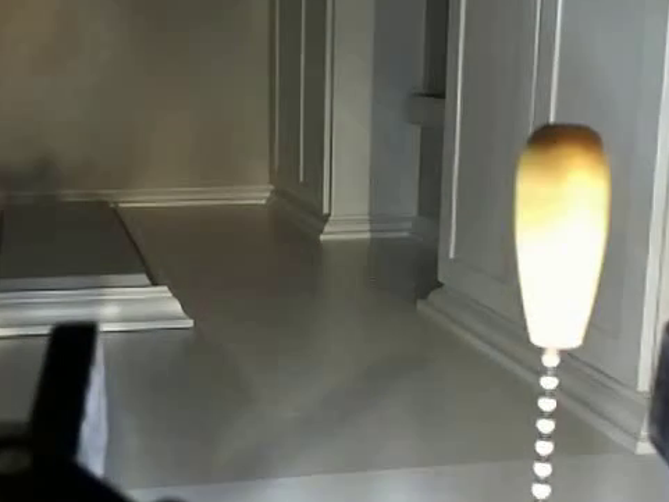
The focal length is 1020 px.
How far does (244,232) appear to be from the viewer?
136.51 inches

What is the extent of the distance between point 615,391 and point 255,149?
2377 mm

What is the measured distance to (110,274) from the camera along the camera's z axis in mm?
2372

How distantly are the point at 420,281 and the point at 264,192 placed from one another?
1.363 metres

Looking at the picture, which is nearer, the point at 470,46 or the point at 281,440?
the point at 281,440

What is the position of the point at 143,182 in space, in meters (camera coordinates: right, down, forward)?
(-0.734, -0.263, 3.860)

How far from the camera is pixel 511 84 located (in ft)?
7.469

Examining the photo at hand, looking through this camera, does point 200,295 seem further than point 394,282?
No

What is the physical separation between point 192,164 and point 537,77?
2001mm

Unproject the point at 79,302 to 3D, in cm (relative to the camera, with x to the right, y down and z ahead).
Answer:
(-56.8, 11.5, 221.9)

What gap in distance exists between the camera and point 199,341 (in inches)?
85.18

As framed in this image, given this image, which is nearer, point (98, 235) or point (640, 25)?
point (640, 25)

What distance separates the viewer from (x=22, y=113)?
143.69 inches

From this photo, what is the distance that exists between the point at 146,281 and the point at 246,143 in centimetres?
173.3

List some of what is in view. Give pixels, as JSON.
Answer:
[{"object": "chain", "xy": [544, 428]}]

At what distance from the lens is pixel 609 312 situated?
1921mm

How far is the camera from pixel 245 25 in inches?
154.20

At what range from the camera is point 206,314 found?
7.846 feet
